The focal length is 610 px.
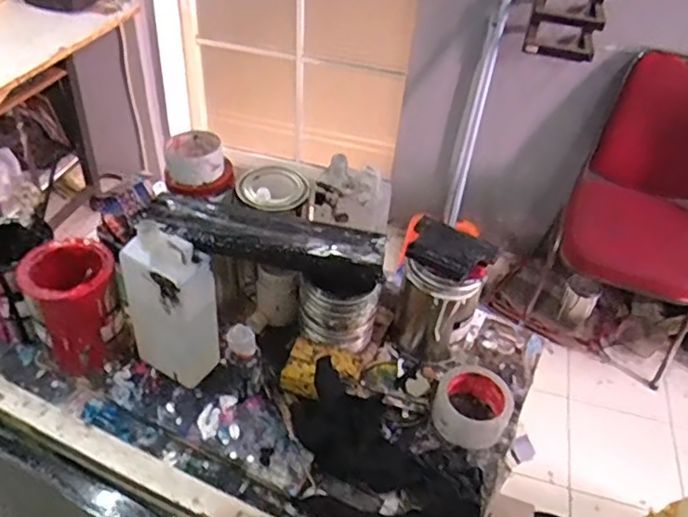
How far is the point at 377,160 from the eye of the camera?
8.263ft

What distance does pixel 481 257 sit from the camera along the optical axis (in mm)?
787

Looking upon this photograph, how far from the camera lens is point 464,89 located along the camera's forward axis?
2094 mm

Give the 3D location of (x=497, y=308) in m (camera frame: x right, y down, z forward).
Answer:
(0.541, 0.175, 2.129)

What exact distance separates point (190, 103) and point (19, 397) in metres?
1.994

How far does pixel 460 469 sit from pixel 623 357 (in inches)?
59.14

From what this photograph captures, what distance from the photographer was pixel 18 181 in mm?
2086

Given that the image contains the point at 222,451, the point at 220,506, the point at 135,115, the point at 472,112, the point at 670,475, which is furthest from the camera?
the point at 135,115

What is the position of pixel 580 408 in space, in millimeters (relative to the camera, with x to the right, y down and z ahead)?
(724, 459, 1851)

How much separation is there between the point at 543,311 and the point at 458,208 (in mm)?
554

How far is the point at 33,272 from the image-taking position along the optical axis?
0.749 metres

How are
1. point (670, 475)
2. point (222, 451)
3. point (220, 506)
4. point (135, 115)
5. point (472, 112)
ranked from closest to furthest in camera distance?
point (220, 506), point (222, 451), point (670, 475), point (472, 112), point (135, 115)

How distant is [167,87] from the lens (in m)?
2.452

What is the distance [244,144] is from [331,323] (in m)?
1.979

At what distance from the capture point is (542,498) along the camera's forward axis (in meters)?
1.660

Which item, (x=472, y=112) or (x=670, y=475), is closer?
(x=670, y=475)

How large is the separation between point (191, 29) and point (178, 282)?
196.2 cm

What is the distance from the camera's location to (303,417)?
2.501 ft

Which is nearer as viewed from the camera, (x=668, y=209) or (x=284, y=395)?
(x=284, y=395)

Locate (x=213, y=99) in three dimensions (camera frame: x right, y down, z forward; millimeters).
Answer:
(-549, -666, 2544)

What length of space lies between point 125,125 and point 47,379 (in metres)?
1.785

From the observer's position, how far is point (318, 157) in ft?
8.522

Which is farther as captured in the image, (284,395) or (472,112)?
(472,112)
